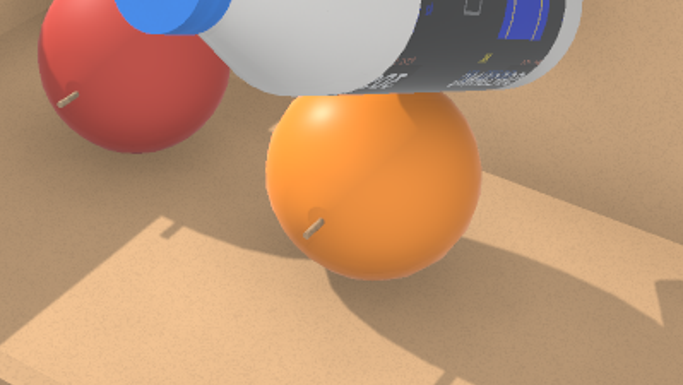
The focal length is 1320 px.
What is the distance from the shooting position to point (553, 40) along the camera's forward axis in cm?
45.7

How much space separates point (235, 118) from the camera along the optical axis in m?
0.57

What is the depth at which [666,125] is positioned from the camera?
50.2 centimetres

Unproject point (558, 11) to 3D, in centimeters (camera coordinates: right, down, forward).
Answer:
(7.2, -6.1, 45.2)

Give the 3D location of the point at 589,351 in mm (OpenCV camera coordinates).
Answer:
(84, 54, 470)

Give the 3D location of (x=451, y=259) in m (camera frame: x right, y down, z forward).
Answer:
(0.041, 0.025, 0.505)

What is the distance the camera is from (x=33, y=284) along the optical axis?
473mm

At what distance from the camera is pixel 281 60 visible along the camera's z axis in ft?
1.16

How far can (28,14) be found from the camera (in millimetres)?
632

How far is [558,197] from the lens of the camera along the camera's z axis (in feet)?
1.78

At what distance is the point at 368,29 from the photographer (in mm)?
355

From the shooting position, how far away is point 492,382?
0.45 m
